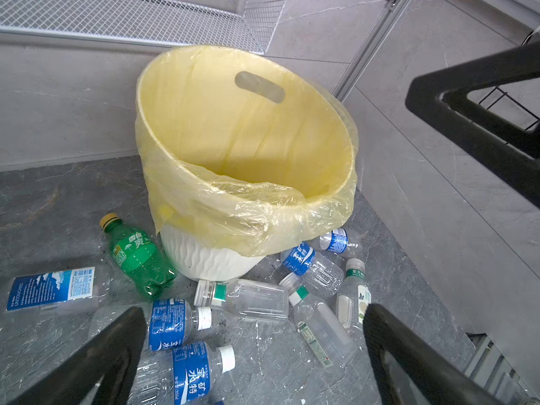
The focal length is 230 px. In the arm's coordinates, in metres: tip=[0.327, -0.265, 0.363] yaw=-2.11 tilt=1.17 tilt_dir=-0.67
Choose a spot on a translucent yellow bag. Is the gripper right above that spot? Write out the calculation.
Translucent yellow bag: pixel (248, 138)
Where the gripper would land: (191, 371)
Offset right in the picture ≈ 0.043 m
Offset up in the picture ≈ 0.343 m
Picture right, in the arm's axes = (cos(yaw), sin(yaw)) = (cos(-2.11), sin(-2.11)) = (-0.513, -0.858)
Picture up, in the arm's axes = (-sin(yaw), cos(yaw)) = (0.858, -0.513)
Move = offset right × picture right + offset up × picture up = 0.043 × (-0.513, -0.858) + 0.343 × (0.858, -0.513) = (0.272, -0.213) m
Target = tip + move = (0.327, -0.265) + (0.272, -0.213) = (0.599, -0.478) m
Length of the move = √(0.272² + (-0.213)²) = 0.345 m
Lined up (within 0.02 m)? 0.345 ≥ 0.02, so no
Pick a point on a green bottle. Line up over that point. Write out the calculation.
Green bottle: pixel (138, 256)
Where the gripper would land: (191, 371)
Offset right in the picture ≈ -0.108 m
Offset up in the picture ≈ 0.139 m
Picture right, in the arm's axes = (cos(yaw), sin(yaw)) = (cos(-2.11), sin(-2.11)) = (-0.513, -0.858)
Picture up, in the arm's axes = (-sin(yaw), cos(yaw)) = (0.858, -0.513)
Move = offset right × picture right + offset up × picture up = -0.108 × (-0.513, -0.858) + 0.139 × (0.858, -0.513) = (0.175, 0.021) m
Target = tip + move = (0.327, -0.265) + (0.175, 0.021) = (0.502, -0.244) m
Length of the move = √(0.175² + 0.021²) = 0.176 m
Lined up before moving (within 0.02 m)? 0.176 ≥ 0.02, so no
